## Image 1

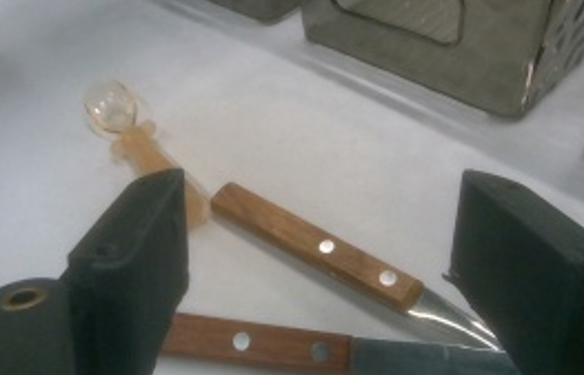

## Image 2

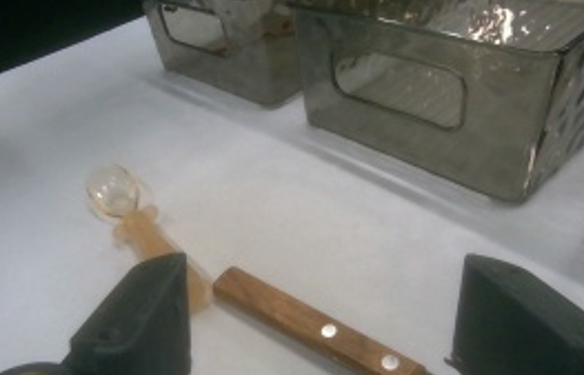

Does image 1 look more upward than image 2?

No

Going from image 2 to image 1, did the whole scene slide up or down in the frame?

Up

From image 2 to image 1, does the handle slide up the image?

Yes

